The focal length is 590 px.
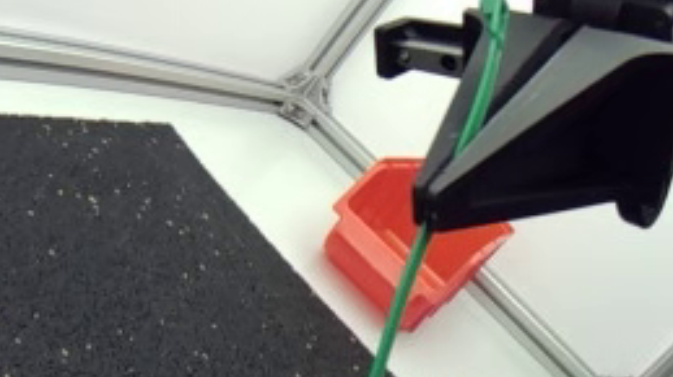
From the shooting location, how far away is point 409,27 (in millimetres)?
220

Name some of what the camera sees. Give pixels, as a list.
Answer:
- red box [378,230]

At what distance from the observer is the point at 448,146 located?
0.421 feet

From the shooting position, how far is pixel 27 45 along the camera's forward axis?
0.516 meters

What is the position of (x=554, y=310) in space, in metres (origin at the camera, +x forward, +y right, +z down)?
(0.806, 0.318, 0.176)

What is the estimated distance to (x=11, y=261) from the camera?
1.092 ft

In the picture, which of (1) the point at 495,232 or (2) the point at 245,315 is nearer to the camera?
(2) the point at 245,315

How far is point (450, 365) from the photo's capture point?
2.007 ft

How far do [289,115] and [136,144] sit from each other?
42.8 centimetres

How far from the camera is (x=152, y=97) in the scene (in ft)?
2.305

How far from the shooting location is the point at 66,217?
0.403 meters

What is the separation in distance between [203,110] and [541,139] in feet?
2.240

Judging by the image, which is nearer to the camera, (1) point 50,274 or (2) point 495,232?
(1) point 50,274

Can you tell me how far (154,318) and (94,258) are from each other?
0.062 metres

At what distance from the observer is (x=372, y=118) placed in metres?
0.948

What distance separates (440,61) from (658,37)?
78mm

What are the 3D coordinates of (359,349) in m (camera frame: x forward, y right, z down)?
(0.506, 0.019, 0.142)

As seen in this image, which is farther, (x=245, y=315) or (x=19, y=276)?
(x=245, y=315)
